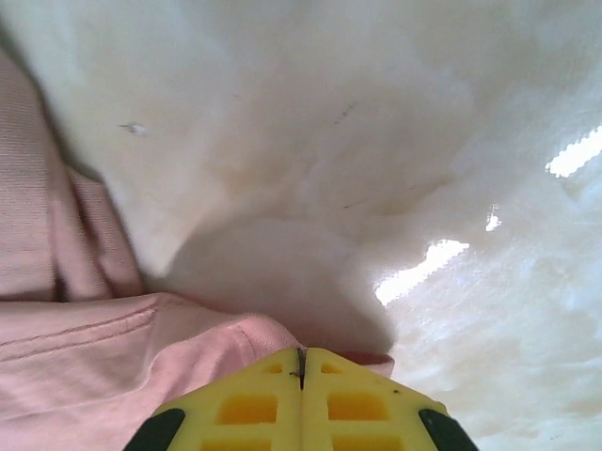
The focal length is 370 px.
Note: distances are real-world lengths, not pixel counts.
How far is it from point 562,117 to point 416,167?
33 mm

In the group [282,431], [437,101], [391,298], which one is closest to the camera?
[282,431]

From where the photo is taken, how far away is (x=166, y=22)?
94 millimetres

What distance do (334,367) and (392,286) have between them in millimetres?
39

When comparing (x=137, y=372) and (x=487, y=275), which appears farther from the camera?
(x=137, y=372)

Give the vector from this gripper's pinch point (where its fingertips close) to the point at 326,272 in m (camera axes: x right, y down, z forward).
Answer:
(0.007, -0.022, 0.021)

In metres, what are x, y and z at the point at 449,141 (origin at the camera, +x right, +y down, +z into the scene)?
(0.036, -0.021, 0.089)

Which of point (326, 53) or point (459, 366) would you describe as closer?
point (326, 53)

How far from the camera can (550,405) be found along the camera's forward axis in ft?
0.376

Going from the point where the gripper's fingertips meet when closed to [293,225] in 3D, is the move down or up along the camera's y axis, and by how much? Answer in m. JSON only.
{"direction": "up", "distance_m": 0.037}

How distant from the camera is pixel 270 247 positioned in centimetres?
11.6

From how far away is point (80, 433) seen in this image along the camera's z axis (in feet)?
0.494

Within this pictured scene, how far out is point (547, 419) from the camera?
11.8 centimetres

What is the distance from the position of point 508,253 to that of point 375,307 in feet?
0.134

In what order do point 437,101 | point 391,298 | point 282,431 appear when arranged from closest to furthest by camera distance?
point 282,431 < point 437,101 < point 391,298

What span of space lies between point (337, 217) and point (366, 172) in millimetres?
16

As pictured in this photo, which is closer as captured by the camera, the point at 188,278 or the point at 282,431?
the point at 282,431

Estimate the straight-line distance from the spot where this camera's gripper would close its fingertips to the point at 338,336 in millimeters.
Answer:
33

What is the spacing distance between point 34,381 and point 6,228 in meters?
0.053

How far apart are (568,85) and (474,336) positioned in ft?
0.234

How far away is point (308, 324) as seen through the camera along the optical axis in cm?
12.5

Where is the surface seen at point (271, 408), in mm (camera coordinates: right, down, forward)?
(-6, 34, 71)

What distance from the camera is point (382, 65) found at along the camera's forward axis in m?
0.086

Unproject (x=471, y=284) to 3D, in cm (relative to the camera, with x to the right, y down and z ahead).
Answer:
(4.8, 1.5, 10.4)

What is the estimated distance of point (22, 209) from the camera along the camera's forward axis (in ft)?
0.350

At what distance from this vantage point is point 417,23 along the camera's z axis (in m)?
0.080

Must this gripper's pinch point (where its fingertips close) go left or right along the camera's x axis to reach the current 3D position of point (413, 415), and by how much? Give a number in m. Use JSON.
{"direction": "right", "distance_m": 0.018}
